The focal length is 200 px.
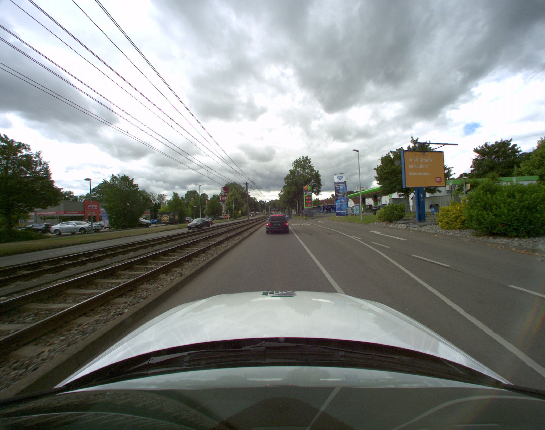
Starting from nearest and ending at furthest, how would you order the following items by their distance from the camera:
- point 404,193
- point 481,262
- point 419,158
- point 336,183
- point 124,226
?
point 481,262, point 419,158, point 404,193, point 124,226, point 336,183

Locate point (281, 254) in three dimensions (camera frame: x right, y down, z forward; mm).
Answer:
(184, 1528, 7824)

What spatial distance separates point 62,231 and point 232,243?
2558cm

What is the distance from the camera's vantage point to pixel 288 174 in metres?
54.5

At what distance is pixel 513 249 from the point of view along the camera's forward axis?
6707mm

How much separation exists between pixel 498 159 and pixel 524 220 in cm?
4880

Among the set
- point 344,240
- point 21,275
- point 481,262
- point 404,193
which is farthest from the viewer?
point 404,193

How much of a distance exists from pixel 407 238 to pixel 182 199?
47521 mm

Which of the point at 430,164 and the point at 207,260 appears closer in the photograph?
the point at 207,260

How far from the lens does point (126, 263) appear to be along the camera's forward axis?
6790 millimetres

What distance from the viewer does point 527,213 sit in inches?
292

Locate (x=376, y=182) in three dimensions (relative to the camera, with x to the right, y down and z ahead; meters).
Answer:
(13.14, -3.99, 26.75)

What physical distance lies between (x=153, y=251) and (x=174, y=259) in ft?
7.63

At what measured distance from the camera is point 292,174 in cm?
4960

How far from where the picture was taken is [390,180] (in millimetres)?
22741

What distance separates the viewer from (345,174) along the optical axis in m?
35.7

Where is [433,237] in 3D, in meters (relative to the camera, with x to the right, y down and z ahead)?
(7.78, 1.16, 10.11)

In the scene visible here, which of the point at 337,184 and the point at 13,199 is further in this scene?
the point at 337,184

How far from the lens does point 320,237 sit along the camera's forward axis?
41.9 ft

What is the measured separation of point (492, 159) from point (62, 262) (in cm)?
6157

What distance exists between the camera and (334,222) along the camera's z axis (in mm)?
29108

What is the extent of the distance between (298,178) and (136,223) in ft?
109

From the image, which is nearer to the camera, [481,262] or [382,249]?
[481,262]
